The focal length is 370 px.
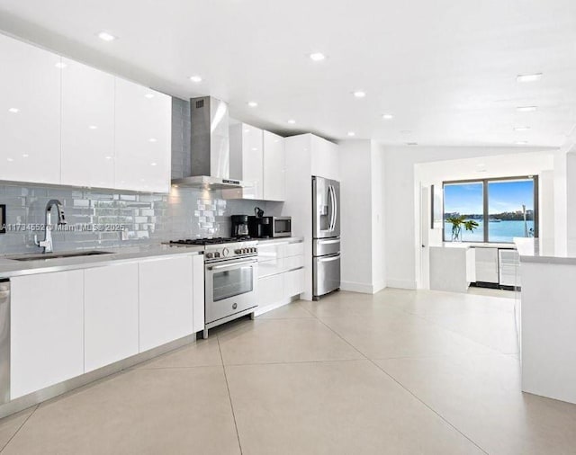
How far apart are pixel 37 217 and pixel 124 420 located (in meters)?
1.72

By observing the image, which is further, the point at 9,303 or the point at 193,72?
the point at 193,72

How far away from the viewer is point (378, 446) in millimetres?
1873

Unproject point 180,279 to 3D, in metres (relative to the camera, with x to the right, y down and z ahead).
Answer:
(-0.96, 0.46, 3.27)

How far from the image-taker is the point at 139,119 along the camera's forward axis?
324 cm

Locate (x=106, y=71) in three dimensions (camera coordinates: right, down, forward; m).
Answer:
(-1.62, -1.40, 3.29)

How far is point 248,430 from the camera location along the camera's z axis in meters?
2.04

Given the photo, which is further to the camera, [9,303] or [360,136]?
[360,136]

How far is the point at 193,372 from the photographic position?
2809 millimetres

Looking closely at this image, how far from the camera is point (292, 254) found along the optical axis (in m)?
5.06

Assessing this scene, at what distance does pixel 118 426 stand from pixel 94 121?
2.19 metres

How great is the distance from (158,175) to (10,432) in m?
2.17

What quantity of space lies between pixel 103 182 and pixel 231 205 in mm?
2074

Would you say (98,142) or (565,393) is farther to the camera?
(98,142)

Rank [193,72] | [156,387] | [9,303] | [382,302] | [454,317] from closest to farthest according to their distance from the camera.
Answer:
[9,303]
[156,387]
[193,72]
[454,317]
[382,302]

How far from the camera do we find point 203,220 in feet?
14.6

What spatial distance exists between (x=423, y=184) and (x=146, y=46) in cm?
539

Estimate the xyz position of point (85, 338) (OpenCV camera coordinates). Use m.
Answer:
(-1.38, 0.76, 2.50)

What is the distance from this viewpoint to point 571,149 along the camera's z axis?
4.99m

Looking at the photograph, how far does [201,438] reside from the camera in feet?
6.44

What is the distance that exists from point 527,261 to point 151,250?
2819 millimetres

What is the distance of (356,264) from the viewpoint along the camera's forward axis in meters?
5.88

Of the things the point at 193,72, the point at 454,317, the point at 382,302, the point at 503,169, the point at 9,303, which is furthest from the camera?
the point at 503,169
